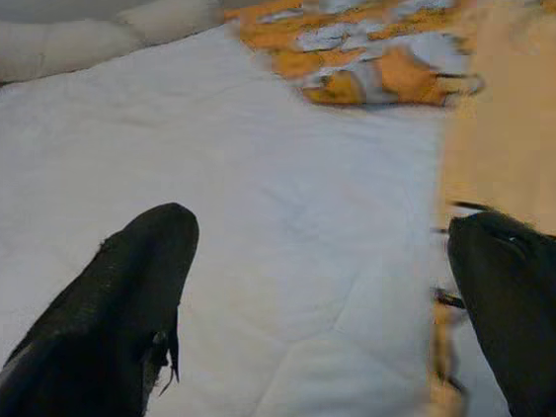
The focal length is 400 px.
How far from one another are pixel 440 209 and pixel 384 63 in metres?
0.281

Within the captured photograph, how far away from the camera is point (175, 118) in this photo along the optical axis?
697mm

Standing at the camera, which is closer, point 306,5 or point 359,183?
point 359,183

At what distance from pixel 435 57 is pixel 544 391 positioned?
0.533 metres

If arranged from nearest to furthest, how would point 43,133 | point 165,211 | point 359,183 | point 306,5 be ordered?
point 165,211, point 359,183, point 43,133, point 306,5

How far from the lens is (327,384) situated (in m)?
0.298

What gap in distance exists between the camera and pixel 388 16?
89.1cm

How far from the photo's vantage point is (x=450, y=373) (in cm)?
28.6

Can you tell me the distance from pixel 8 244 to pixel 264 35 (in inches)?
28.91

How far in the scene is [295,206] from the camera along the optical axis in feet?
1.415

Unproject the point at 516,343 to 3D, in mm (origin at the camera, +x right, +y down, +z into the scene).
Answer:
(44, 25, 73)

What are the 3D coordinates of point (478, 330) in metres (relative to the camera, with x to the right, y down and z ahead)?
(0.044, 0.027, 0.087)

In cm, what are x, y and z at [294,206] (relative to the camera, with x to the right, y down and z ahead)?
(1.8, -0.2, 43.2)

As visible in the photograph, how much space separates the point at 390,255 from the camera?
0.352 meters

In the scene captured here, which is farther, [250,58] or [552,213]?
[250,58]

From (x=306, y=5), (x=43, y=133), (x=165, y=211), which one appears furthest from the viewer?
(x=306, y=5)

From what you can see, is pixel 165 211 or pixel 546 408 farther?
pixel 165 211

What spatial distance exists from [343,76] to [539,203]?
0.327 meters

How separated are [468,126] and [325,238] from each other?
0.665 feet

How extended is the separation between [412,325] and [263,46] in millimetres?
762

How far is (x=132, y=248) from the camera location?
0.077m

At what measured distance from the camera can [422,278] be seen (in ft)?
1.073

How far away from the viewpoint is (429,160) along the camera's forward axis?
1.445ft
